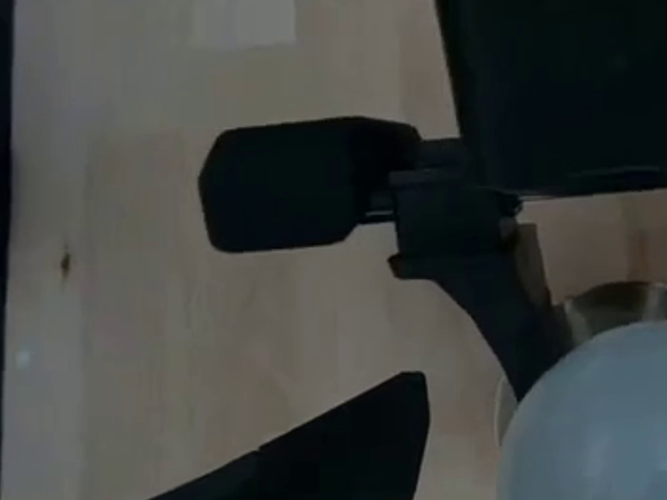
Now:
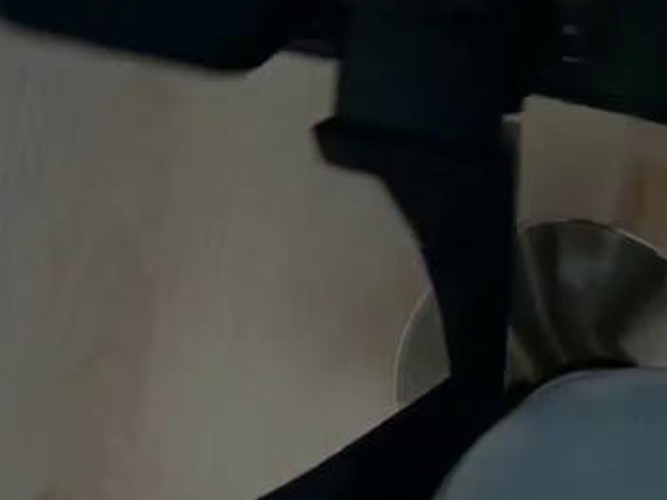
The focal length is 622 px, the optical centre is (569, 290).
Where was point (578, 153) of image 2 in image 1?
[589, 234]
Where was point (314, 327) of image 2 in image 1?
hidden
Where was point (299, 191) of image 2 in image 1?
[389, 314]
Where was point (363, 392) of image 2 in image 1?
[464, 460]
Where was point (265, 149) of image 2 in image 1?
[360, 290]
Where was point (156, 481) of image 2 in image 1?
out of view
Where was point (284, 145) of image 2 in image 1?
[372, 283]
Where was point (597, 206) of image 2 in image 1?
[614, 271]
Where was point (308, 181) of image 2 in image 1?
[394, 305]
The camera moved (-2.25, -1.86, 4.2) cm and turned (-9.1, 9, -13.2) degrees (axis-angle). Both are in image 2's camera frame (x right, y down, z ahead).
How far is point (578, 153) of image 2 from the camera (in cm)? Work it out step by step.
Match in image 1: (589, 234)
Lens distortion: small
Without the rotation = (589, 234) rotated by (9.1, -9, 13.2) degrees = (515, 127)
Shift in x = 515 - 578 = -63 px
Pixels from centre = 515 - 569 = -54 px
Depth = (focal length × move right - pixels from centre × move ahead) / shift = (622 × (-2.25) - (-54) × 4.2) / (-63) = (-1399.5 - (-226.8)) / (-63) = -1172.7 / (-63) = 18.6 cm
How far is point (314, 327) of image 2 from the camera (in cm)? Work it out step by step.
Match in image 1: hidden, so can't triangulate
Depth by eye ≈ 18.4 cm
